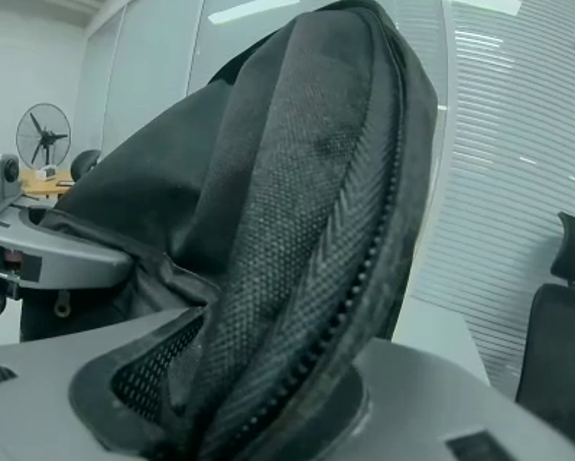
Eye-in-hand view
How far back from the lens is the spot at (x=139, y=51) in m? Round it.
Approximately 0.9 m

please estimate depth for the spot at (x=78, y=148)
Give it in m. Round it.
Approximately 1.5 m

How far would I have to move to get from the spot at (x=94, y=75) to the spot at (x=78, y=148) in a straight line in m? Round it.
Approximately 0.8 m

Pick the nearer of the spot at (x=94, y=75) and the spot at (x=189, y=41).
The spot at (x=189, y=41)

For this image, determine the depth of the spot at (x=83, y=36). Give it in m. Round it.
Approximately 1.2 m

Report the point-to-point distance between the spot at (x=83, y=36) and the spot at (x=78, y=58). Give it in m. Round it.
Approximately 0.3 m

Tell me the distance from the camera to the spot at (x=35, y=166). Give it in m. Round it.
Approximately 1.3 m

